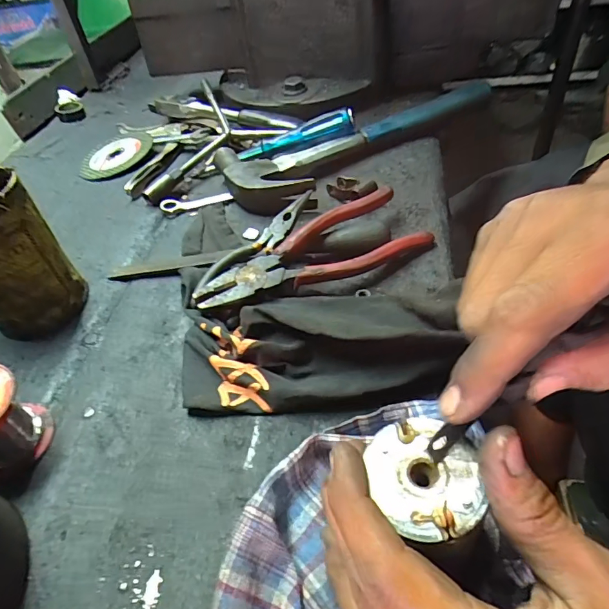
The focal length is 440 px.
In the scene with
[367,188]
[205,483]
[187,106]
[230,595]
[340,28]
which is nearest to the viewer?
[230,595]

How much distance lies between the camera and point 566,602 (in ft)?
0.488

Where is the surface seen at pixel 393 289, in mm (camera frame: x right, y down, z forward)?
(72, -12, 359)

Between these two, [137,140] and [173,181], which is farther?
[137,140]

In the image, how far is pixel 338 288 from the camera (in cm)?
36.8

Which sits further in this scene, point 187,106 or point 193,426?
point 187,106

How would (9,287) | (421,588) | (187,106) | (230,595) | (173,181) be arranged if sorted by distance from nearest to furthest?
(421,588) → (230,595) → (9,287) → (173,181) → (187,106)

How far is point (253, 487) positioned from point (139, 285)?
0.218 meters

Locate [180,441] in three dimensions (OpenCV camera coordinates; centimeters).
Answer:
(-8.1, 9.0, 28.8)

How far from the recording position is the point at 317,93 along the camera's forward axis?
55.3cm

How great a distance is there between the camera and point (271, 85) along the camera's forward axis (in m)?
0.581

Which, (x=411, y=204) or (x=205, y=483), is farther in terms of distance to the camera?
(x=411, y=204)

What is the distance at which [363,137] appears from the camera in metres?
0.481

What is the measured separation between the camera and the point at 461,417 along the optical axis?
167 millimetres

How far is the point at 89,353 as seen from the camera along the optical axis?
34.4cm

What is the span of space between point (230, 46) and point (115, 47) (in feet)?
1.212

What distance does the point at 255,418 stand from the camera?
293 mm

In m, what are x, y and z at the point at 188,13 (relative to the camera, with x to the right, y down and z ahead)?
(-0.140, -0.351, 0.531)

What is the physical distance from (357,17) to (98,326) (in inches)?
18.25

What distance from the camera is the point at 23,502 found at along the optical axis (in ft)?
0.870

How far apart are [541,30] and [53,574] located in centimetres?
68.4

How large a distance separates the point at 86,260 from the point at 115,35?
1.927ft

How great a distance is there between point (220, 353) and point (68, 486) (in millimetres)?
122
